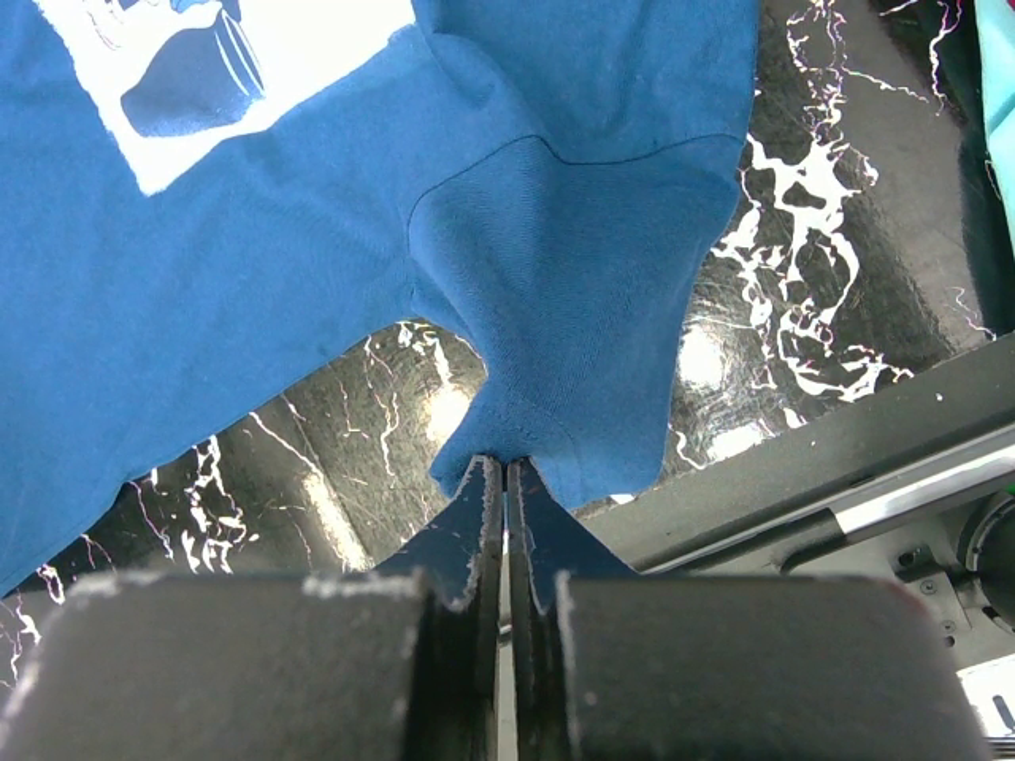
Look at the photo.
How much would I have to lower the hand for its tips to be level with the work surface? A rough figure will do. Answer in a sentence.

The tips are 15 cm up.

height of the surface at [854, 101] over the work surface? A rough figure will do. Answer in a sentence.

It's 0 cm up.

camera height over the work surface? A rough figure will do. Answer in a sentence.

It's 29 cm up.

